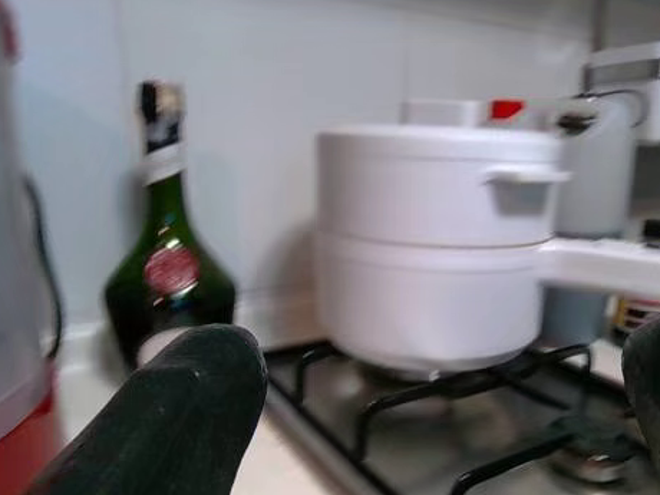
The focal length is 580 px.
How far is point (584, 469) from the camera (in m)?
0.35
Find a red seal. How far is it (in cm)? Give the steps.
Location: (172, 270)
Endpoints: (144, 271), (197, 271)
Size in pixels = 197 - 144 = 53 px
Actual size ≈ 3.7 cm
Depth = focal length × actual size / size in pixels = 580 × 3.7 / 53 = 40.5 cm
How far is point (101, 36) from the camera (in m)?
0.46
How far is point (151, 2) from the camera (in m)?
0.47
